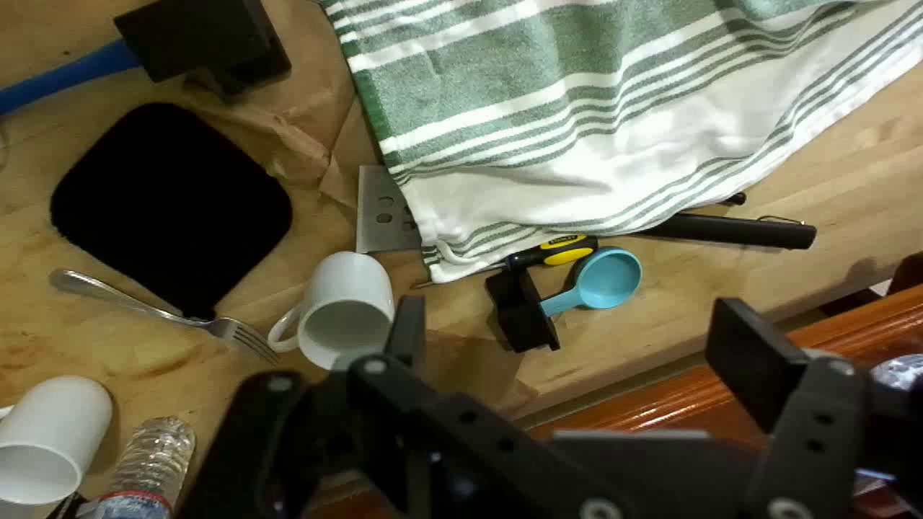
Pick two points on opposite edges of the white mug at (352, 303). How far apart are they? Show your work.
Real size ≈ 10.7 cm
Edges: (311, 360), (381, 265)
Size in pixels = √((381 - 311)² + (360 - 265)²) = 118 px
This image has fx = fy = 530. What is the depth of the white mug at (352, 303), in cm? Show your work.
Distance from the camera = focal length × real size / size in pixels = 530 × 10.7 / 118 = 48.1 cm
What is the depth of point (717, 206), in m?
0.559
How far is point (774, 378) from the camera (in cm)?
12.6
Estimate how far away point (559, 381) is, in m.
0.661
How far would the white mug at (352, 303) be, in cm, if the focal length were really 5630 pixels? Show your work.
Distance from the camera = focal length × real size / size in pixels = 5630 × 10.7 / 118 = 510.5 cm
